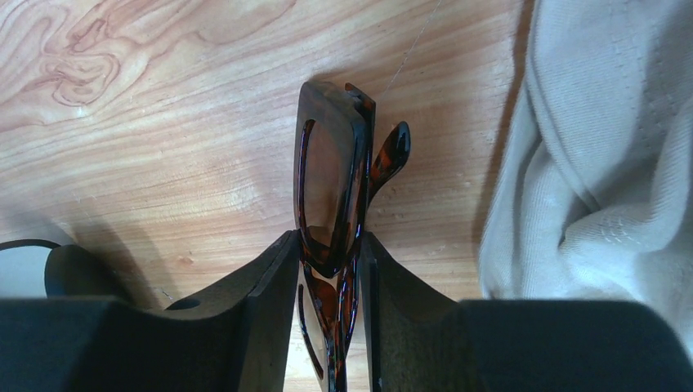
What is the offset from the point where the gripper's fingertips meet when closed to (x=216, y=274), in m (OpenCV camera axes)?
(-0.064, 0.025, 0.044)

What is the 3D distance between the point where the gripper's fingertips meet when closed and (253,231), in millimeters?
41

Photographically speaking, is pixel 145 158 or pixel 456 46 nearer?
pixel 456 46

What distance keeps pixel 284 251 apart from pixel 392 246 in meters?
0.053

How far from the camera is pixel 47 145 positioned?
0.175m

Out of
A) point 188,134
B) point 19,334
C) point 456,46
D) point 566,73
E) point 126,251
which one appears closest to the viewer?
point 19,334

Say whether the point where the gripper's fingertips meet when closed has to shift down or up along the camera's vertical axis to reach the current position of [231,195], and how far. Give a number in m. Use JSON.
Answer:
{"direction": "up", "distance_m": 0.019}

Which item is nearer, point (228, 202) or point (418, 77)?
point (418, 77)

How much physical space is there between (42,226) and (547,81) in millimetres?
273

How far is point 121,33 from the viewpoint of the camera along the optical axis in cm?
13.1

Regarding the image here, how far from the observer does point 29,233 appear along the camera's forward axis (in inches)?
8.73

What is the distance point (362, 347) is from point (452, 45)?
15.8 cm

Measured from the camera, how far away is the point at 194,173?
158 millimetres

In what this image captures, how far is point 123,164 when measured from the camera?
0.549 ft

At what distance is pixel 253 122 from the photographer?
5.38 inches

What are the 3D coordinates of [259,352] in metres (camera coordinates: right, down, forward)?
(-0.018, 0.033, 0.074)

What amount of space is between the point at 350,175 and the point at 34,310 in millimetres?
93

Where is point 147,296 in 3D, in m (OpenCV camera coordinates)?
(-0.126, 0.065, 0.224)

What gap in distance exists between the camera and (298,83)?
0.404 feet

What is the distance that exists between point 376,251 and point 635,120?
7.6cm

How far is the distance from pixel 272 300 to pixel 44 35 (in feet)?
0.483

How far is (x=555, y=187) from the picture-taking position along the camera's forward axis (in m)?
0.101

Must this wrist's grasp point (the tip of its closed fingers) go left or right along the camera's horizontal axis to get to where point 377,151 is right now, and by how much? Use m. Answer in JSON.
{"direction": "right", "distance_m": 0.018}

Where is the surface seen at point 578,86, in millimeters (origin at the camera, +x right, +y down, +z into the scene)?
(56, -26, 83)

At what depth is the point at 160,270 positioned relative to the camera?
206mm

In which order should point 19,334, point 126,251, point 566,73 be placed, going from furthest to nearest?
1. point 126,251
2. point 566,73
3. point 19,334

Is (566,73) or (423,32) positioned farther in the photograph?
(423,32)
